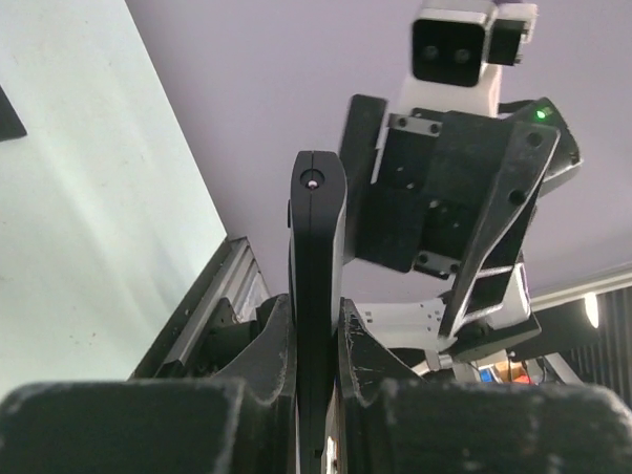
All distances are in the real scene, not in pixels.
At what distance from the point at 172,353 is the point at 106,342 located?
0.108 meters

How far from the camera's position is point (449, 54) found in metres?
0.233

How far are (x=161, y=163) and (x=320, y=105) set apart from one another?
29.1cm

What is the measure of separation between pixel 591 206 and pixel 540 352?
402 mm

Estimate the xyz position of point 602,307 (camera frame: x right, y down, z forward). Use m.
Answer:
(2.316, 0.573, 3.229)

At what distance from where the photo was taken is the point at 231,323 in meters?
0.615

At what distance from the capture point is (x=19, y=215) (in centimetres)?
31.4

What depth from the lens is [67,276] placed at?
1.125 feet

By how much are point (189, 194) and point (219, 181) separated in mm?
144

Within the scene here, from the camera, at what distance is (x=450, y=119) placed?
9.30 inches

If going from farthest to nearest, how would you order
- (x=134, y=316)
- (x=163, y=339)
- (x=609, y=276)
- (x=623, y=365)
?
(x=623, y=365) > (x=609, y=276) > (x=163, y=339) > (x=134, y=316)

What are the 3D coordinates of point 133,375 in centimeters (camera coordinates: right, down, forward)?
(-17.3, 13.2, 38.9)

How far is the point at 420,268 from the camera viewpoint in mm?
259

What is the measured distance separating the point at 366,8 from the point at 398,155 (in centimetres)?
49.6

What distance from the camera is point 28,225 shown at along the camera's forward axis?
0.320 metres

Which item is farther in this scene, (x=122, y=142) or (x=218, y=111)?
(x=218, y=111)

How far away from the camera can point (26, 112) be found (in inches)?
13.88

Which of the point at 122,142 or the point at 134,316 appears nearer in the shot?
the point at 134,316

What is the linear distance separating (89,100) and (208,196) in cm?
27.5

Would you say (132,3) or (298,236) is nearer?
(298,236)

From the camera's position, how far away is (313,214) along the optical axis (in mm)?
93

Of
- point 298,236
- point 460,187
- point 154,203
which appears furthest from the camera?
point 154,203

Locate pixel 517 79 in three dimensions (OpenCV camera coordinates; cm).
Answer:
(33.3, -26.2, 67.1)
